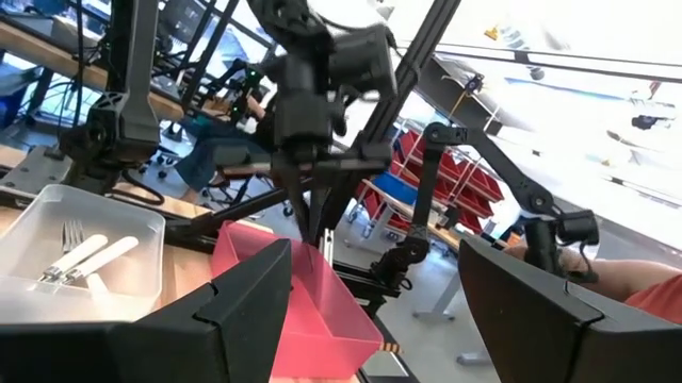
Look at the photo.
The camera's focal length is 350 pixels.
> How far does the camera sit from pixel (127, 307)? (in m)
0.295
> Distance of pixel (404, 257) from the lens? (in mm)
763
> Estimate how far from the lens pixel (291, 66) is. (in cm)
36.8
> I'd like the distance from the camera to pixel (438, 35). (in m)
0.587
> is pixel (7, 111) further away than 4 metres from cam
No.
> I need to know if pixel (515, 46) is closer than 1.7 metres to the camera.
No.
